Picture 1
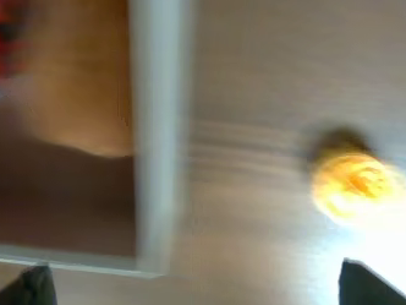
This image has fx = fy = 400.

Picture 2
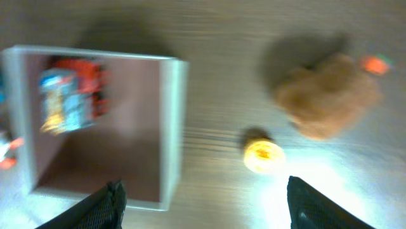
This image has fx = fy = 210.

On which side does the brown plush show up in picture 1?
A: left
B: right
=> A
